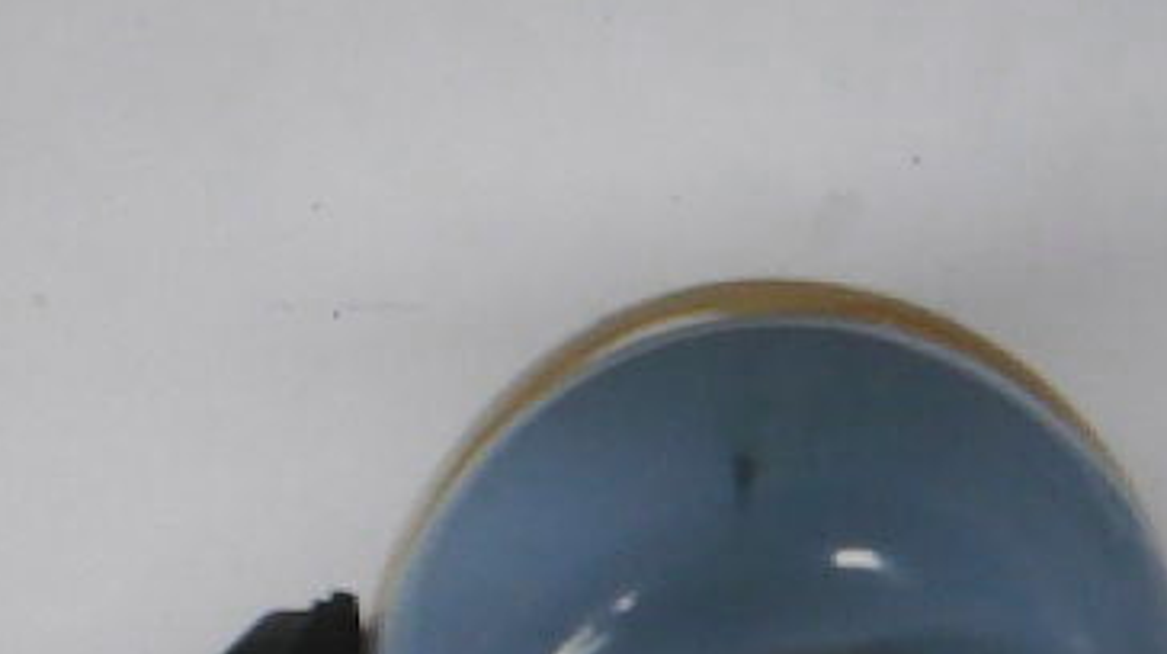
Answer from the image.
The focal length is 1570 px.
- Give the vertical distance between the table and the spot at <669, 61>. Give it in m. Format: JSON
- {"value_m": 0.000}
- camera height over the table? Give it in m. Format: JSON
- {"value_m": 0.272}
